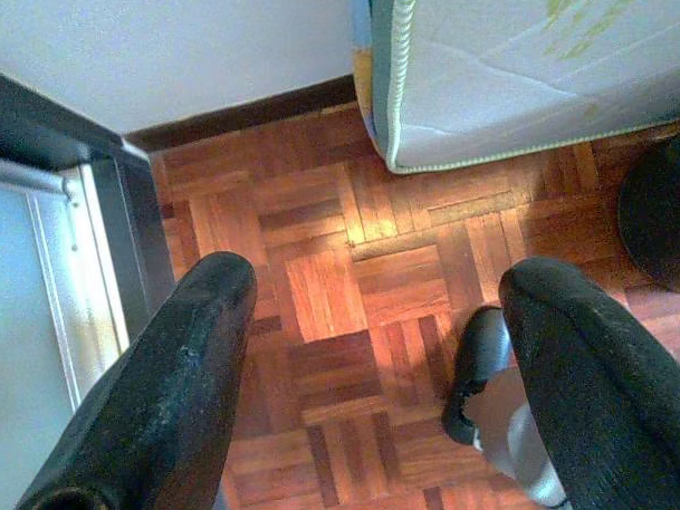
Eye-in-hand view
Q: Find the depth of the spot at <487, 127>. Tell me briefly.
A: Somewhere near 45.7 centimetres.
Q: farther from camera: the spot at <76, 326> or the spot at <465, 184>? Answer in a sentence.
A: I think the spot at <465, 184>.
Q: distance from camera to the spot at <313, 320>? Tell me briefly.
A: Depth: 67.0 centimetres.
